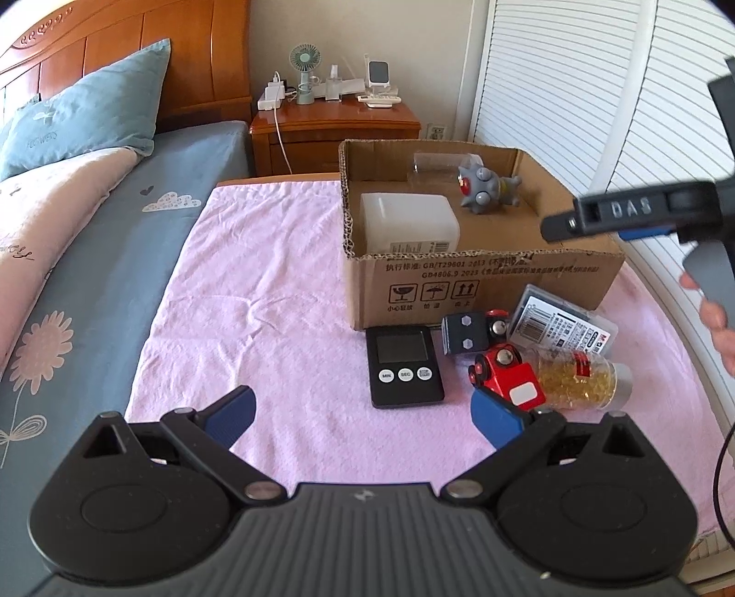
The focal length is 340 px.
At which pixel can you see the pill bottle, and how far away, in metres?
(579,374), 0.204 metres

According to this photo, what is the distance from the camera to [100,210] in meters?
0.57

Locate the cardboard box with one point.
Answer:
(483,280)

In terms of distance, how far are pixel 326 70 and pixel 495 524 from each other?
51.17 inches

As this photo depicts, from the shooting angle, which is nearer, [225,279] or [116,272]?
[225,279]

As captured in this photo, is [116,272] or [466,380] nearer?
[466,380]

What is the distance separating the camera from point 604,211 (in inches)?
5.08

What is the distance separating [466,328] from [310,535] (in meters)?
0.20

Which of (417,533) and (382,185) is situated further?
(382,185)

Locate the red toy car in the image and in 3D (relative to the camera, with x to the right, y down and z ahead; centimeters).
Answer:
(506, 372), at (9.0, 4.0, 20.0)

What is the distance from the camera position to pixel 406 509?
0.178 feet

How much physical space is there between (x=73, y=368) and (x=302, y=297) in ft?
1.10

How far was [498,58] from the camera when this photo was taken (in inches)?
35.66

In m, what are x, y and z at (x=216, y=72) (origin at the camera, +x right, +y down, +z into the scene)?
(-0.456, -0.735, 0.810)

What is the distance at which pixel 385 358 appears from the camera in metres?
0.25

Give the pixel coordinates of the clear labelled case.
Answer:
(565, 322)

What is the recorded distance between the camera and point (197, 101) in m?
0.86

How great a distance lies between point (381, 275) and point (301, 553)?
0.656 feet

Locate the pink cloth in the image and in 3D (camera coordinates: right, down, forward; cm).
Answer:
(285, 294), at (-7.0, -1.2, 30.3)

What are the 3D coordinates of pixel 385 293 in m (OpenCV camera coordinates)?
(0.016, -0.011, 0.246)

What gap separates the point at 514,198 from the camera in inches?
14.52

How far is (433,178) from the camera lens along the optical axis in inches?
15.65
